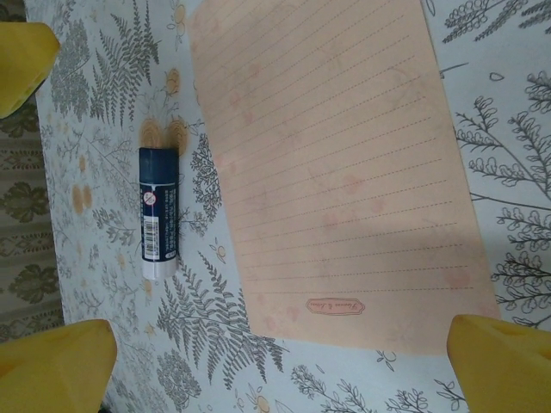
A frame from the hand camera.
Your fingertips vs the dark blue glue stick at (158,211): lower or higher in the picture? lower
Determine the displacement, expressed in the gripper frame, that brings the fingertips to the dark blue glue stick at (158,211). left 8.5cm / down 3.2cm / forward 14.6cm
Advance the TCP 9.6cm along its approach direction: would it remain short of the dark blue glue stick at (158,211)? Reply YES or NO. YES
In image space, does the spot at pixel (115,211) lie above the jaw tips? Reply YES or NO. YES
